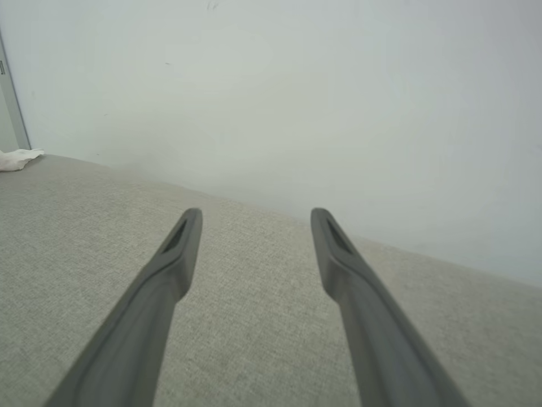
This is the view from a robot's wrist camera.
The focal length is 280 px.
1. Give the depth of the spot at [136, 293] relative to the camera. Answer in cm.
7.1 cm
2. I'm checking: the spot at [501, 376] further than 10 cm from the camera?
yes
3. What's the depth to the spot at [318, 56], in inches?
16.4 in
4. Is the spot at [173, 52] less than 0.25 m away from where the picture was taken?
no
